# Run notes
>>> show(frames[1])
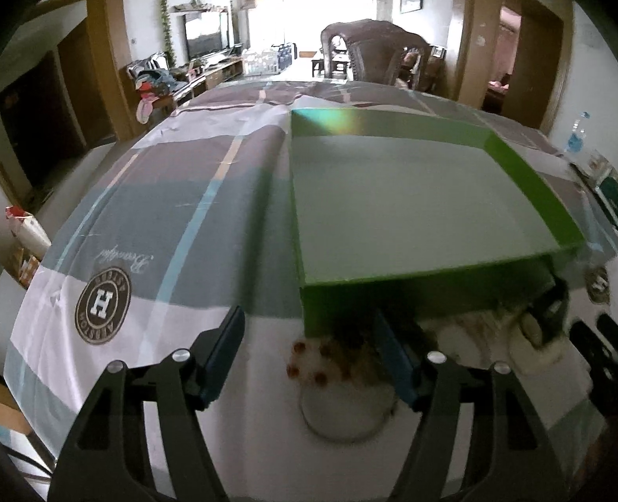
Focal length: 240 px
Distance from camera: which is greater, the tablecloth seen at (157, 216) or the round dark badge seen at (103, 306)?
tablecloth

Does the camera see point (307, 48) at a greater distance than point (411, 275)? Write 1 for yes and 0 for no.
1

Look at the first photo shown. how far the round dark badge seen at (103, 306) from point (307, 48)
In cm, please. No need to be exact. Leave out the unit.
566

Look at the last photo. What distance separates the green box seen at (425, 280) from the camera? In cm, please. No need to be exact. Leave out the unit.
10

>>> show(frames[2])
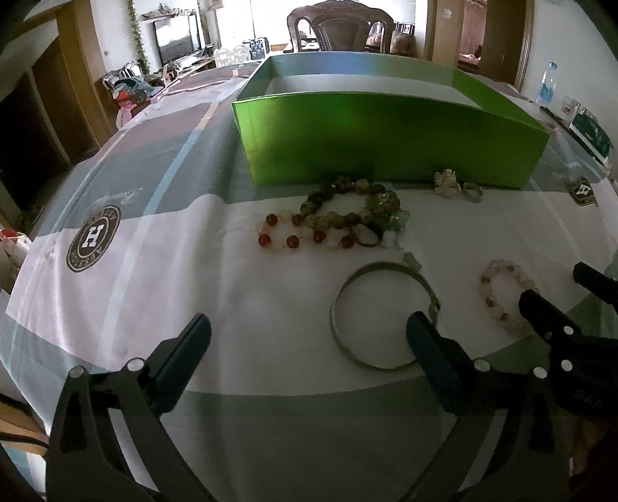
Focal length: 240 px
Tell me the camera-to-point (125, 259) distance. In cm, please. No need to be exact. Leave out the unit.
15

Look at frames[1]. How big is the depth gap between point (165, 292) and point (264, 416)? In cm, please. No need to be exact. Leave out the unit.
5

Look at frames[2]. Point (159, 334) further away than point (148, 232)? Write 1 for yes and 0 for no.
0

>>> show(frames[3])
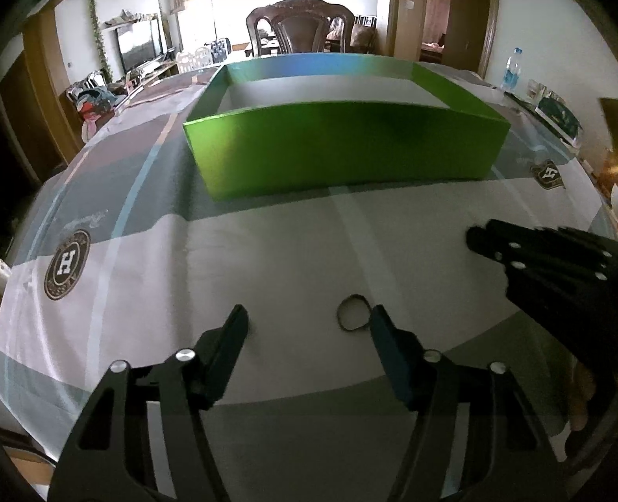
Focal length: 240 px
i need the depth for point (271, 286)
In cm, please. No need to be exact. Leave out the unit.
14

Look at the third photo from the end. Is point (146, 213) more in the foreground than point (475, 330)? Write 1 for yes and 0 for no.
0

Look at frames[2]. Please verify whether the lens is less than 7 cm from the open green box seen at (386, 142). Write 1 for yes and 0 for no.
0

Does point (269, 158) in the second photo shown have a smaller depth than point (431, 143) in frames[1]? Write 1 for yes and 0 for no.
1

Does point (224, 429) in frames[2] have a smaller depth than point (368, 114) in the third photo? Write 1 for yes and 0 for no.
1

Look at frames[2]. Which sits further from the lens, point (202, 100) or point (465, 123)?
point (202, 100)

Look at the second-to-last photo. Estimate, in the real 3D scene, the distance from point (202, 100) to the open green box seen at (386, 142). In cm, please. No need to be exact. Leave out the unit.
37

